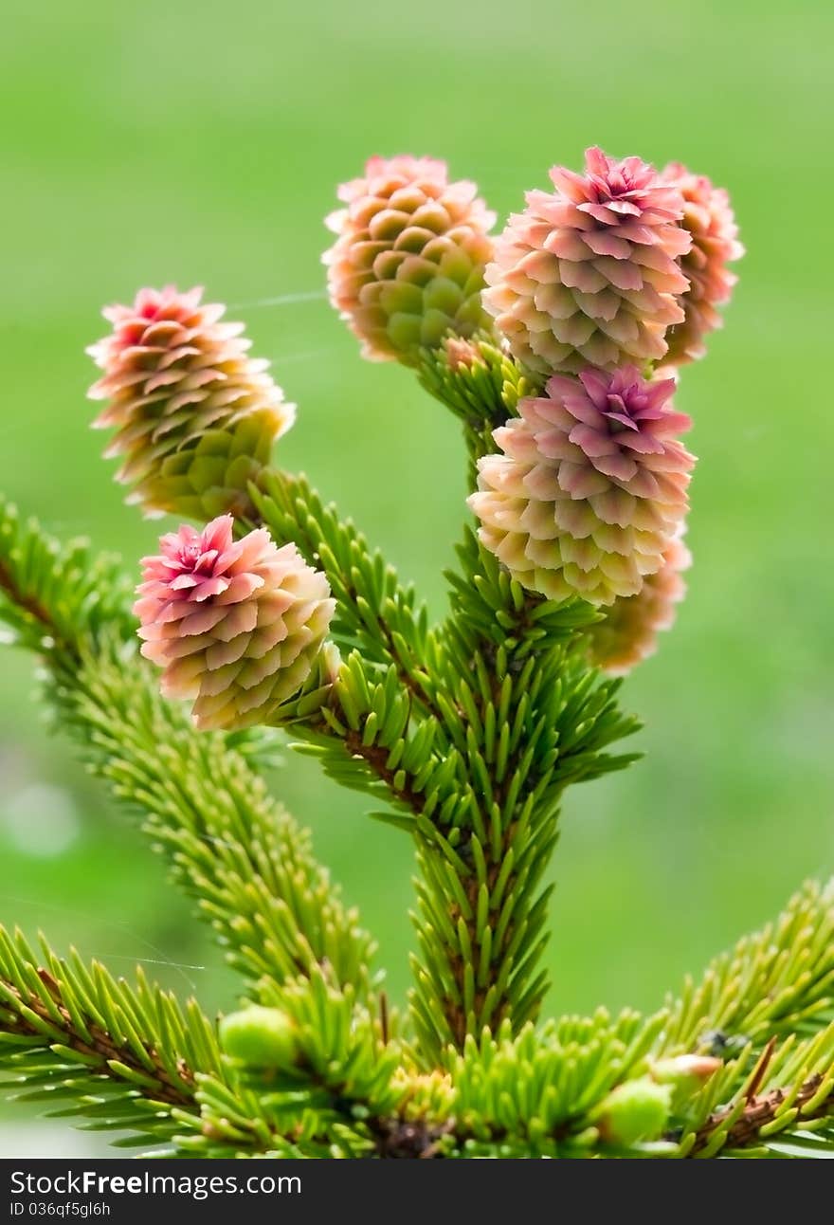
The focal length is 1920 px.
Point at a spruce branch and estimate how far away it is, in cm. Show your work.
Pixel: (508, 797)
Edge pixels: (461, 1044), (534, 599)
Apparent size = sqrt((534 - 461)**2 + (1044 - 599)**2) = 451 px
Real size ~ 6.6 cm
Distance = focal length * real size / apparent size = 1920 * 6.6 / 451 = 28.1 cm
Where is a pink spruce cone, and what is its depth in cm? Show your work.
Pixel: (587, 486)
Edge pixels: (533, 590), (638, 374)
Apparent size = sqrt((638 - 533)**2 + (590 - 374)**2) = 240 px
Real size ~ 3.1 cm
Distance = focal length * real size / apparent size = 1920 * 3.1 / 240 = 24.8 cm
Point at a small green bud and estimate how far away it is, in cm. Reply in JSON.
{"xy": [260, 1036], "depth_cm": 21.5}
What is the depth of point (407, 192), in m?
0.284
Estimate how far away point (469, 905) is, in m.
0.283
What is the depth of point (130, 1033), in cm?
26.1
